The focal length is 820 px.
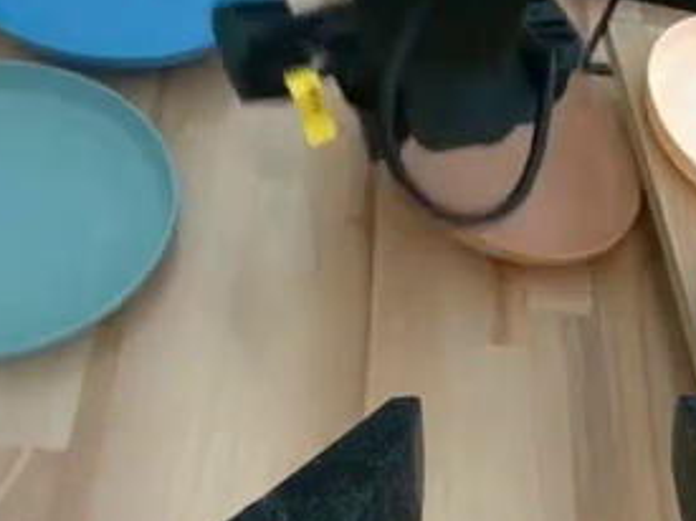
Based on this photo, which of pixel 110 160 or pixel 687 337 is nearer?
pixel 687 337

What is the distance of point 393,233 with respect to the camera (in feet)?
1.606

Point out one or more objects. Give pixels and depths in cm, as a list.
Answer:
- tan plate [560,206]: 51.9 cm

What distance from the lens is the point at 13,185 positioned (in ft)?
1.540

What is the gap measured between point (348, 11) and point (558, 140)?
0.759 feet

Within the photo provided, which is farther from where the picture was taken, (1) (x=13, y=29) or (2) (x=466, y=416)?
(1) (x=13, y=29)

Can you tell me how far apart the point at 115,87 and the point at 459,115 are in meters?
0.257

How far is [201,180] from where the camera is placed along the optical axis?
0.492 meters

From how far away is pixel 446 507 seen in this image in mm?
403

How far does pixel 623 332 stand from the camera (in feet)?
1.550

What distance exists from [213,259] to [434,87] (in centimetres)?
18.3

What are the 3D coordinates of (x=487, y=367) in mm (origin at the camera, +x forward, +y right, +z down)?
(448, 78, 60)

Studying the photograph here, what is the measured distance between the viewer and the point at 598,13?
2.071 feet

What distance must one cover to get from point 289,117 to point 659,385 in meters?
0.279

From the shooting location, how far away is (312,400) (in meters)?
0.425

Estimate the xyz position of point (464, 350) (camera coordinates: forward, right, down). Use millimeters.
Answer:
(453, 66, 50)

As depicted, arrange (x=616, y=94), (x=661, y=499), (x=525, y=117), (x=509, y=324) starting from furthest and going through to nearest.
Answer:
1. (x=616, y=94)
2. (x=509, y=324)
3. (x=661, y=499)
4. (x=525, y=117)

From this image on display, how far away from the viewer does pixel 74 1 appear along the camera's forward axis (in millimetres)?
541
